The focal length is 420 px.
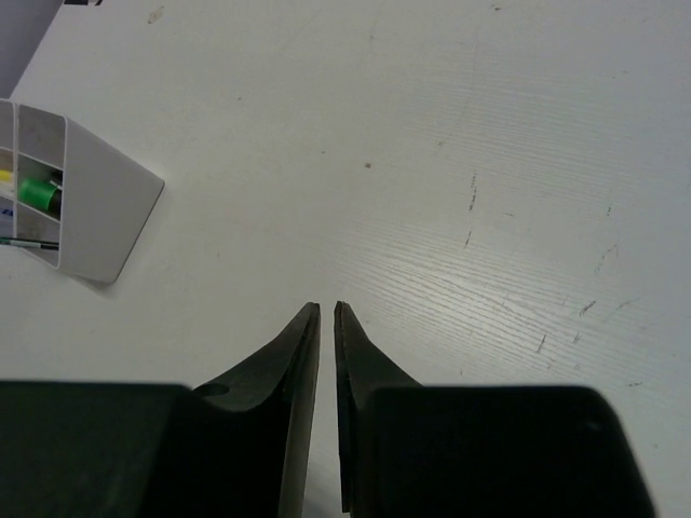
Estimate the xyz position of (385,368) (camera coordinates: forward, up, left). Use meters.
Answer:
(0.090, -0.022, -0.009)

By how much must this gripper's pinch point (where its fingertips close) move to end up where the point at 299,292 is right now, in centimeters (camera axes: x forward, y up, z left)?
(26.3, -1.0, 3.9)

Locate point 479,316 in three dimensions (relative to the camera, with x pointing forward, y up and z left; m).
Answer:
(0.346, -0.042, -0.110)

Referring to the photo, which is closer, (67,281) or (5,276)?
(67,281)

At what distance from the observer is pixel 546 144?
36.7 cm

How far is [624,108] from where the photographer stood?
0.352 m

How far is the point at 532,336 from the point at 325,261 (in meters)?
0.195

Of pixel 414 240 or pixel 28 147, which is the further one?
pixel 28 147

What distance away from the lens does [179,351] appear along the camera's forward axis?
0.445 metres

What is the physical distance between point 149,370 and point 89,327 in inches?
4.55

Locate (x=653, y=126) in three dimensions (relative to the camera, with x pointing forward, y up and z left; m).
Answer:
(0.340, 0.113, -0.250)

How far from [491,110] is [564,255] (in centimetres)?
15.4

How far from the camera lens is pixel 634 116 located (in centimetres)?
34.8

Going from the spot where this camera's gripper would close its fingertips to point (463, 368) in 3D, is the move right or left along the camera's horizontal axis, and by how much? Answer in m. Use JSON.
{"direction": "right", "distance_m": 0.101}

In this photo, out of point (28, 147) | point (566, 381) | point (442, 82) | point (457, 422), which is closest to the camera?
point (457, 422)

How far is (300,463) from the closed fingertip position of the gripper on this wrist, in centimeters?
5.7

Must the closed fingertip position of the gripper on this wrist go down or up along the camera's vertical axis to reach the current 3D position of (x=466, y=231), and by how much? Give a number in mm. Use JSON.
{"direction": "up", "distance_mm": 46}

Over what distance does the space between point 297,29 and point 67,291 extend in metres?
0.440

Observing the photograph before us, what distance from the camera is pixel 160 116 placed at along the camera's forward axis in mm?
565

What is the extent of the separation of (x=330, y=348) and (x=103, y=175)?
30.8 cm

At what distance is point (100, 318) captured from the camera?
49.9 cm

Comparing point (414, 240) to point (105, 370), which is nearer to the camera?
point (414, 240)

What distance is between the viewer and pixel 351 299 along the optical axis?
39.1 centimetres

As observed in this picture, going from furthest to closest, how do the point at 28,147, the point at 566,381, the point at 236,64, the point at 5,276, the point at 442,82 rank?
the point at 5,276 > the point at 236,64 > the point at 28,147 > the point at 442,82 > the point at 566,381

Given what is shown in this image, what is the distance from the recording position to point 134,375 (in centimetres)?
45.8

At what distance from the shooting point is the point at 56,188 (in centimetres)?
47.4

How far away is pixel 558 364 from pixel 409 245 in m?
0.154
